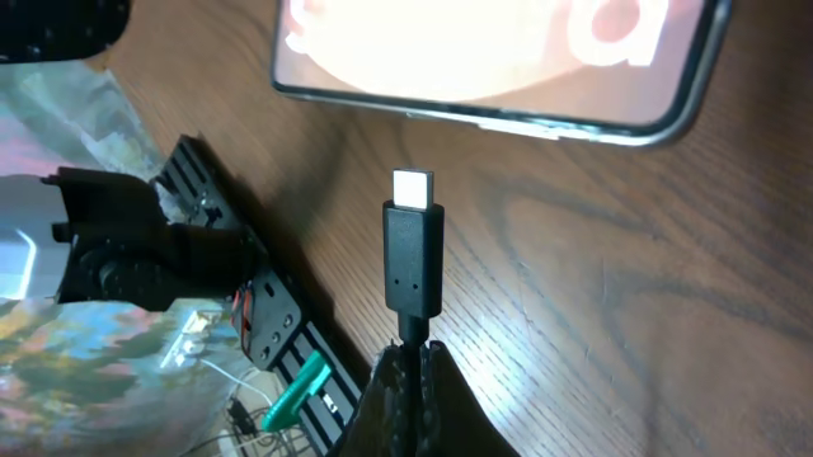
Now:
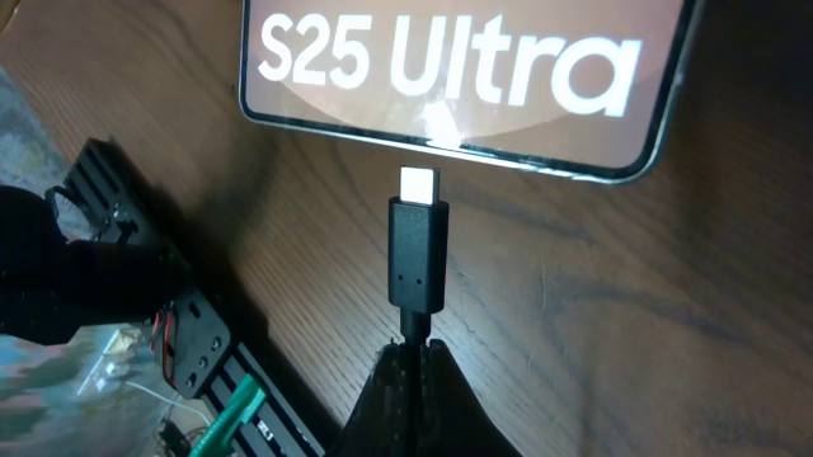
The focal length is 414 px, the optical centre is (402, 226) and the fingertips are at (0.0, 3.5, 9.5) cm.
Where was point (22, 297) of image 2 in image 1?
[135, 269]
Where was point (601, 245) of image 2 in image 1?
[668, 239]
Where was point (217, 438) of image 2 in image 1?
[287, 407]
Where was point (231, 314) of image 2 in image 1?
[301, 295]
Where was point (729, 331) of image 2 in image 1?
[809, 332]
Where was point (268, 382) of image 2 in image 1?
[334, 359]
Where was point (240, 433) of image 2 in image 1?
[307, 404]
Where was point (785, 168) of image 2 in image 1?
out of view
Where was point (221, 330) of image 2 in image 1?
[293, 309]
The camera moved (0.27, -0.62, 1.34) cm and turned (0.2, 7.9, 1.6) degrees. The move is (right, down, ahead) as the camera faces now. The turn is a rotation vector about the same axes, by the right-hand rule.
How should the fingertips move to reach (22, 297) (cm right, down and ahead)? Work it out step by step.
In image 1: (135, 269)
Lens distortion: small
Without the rotation = (135, 269) rotated by (-0.2, -7.9, -1.6) degrees = (47, 284)
Disparity in x = 47 - 22 = 25 px
Pixels from centre = 47 - 402 = -355 px
Depth = (focal length * move right - pixels from centre * move ahead) / disparity = (414 * 0.27 - (-355) * 1.34) / 25 = (111.78 - (-475.7)) / 25 = 587.48 / 25 = 23.5 cm
Right of the camera: about -21.9 cm
Down from the camera: about 4.1 cm
From the fingertips = (right, down, depth) - fingertips = (-21.9, 4.1, 23.5) - (0.0, 3.5, 9.5) = (-21.9, 0.6, 14.0) cm
Between the fingers? no
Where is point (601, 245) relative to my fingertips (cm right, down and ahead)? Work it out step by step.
In image 1: (668, 239)
Lens distortion: small
Without the rotation = (668, 239) rotated by (-0.2, -7.9, -1.6) degrees = (594, 233)
Disparity in y = 233 - 245 = -12 px
Pixels from centre = 233 - 226 = 7 px
Depth = (focal length * move down - pixels from centre * move ahead) / disparity = (414 * (-0.62) - 7 * 1.34) / (-12) = (-256.68 - 9.38) / (-12) = -266.06 / (-12) = 22.2 cm
Right of the camera = (x - centre x) * depth / focal length = (601 - 402) * 22.2 / 414 = 10.7 cm
Down from the camera = (y - centre y) * depth / focal length = (245 - 226) * 22.2 / 414 = 1.0 cm
From the fingertips = (right, down, depth) - fingertips = (10.7, 1.0, 22.2) - (0.0, 3.5, 9.5) = (10.7, -2.5, 12.7) cm
Between the fingers? no
